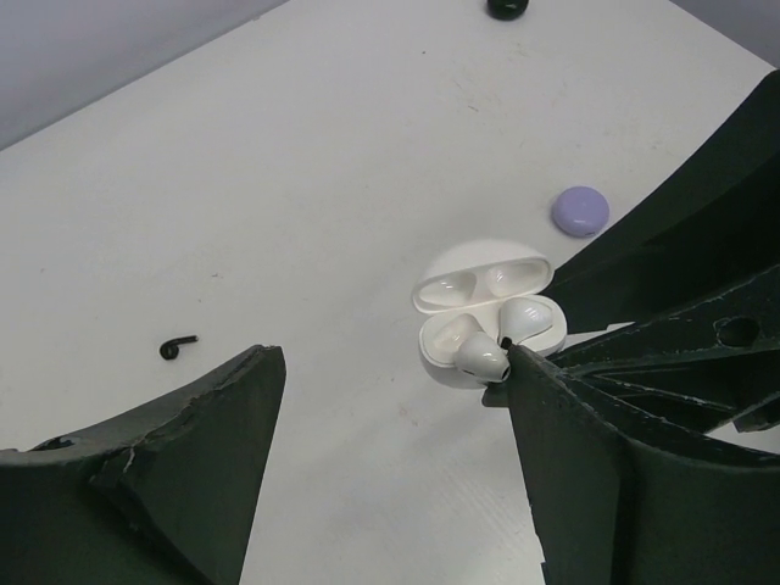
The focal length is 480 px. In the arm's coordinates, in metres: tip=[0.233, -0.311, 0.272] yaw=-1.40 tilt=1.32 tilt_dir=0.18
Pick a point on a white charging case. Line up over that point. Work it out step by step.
White charging case: at (464, 287)
Spot straight below the gripper: (401, 457)
Error right in the picture ≈ 0.024 m
Error up in the picture ≈ 0.022 m
Picture right, in the arm's axes = (cos(yaw), sin(yaw)) = (cos(-1.40), sin(-1.40)) = (0.170, -0.985)
Picture up, in the arm's axes = (-sin(yaw), cos(yaw)) = (0.985, 0.170)
Move = error right · picture right + error up · picture up = 0.024 · (0.170, -0.985) + 0.022 · (0.985, 0.170) = (0.026, -0.020) m
New position = tip + move = (0.233, -0.311) + (0.026, -0.020) = (0.259, -0.331) m
Distance to move = √(0.026² + (-0.020)²) = 0.033 m
Lined up to begin with (within 0.02 m)? 0.033 ≥ 0.02, so no
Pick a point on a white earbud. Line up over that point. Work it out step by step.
White earbud: at (524, 319)
Spot straight below the gripper: (401, 457)
Error right in the picture ≈ 0.042 m
Error up in the picture ≈ 0.011 m
Picture right, in the arm's axes = (cos(yaw), sin(yaw)) = (cos(-1.40), sin(-1.40)) = (0.170, -0.985)
Picture up, in the arm's axes = (-sin(yaw), cos(yaw)) = (0.985, 0.170)
Move = error right · picture right + error up · picture up = 0.042 · (0.170, -0.985) + 0.011 · (0.985, 0.170) = (0.018, -0.040) m
New position = tip + move = (0.233, -0.311) + (0.018, -0.040) = (0.251, -0.351) m
Distance to move = √(0.018² + (-0.040)²) = 0.044 m
Lined up to begin with (within 0.02 m)? 0.044 ≥ 0.02, so no
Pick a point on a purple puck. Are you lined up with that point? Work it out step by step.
Purple puck: at (580, 207)
Spot straight below the gripper: (401, 457)
Error right in the picture ≈ 0.164 m
Error up in the picture ≈ 0.214 m
Picture right, in the arm's axes = (cos(yaw), sin(yaw)) = (cos(-1.40), sin(-1.40)) = (0.170, -0.985)
Picture up, in the arm's axes = (-sin(yaw), cos(yaw)) = (0.985, 0.170)
Move = error right · picture right + error up · picture up = 0.164 · (0.170, -0.985) + 0.214 · (0.985, 0.170) = (0.239, -0.125) m
New position = tip + move = (0.233, -0.311) + (0.239, -0.125) = (0.472, -0.436) m
Distance to move = √(0.239² + (-0.125)²) = 0.270 m
Lined up (within 0.02 m)? 0.270 ≥ 0.02, so no
